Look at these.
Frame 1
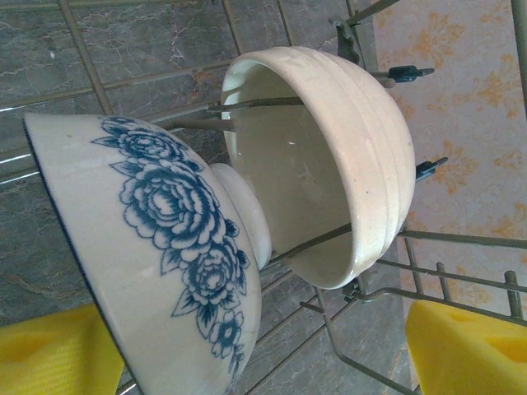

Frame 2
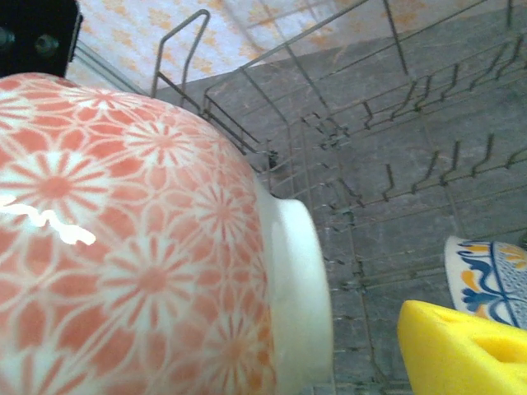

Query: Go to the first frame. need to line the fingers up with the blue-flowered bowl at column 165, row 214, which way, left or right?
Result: Left
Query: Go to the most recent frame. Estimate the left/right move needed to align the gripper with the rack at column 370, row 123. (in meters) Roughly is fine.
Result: Right: 0.15 m
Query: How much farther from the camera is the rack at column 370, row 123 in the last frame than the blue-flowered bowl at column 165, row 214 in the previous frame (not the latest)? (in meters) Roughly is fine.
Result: 0.38 m
